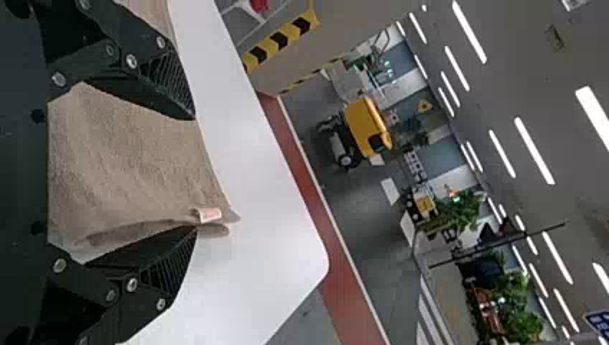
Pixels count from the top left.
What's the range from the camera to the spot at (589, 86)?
10.2 feet

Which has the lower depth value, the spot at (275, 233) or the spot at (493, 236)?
The spot at (275, 233)

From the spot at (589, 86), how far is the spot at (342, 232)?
9.4 feet

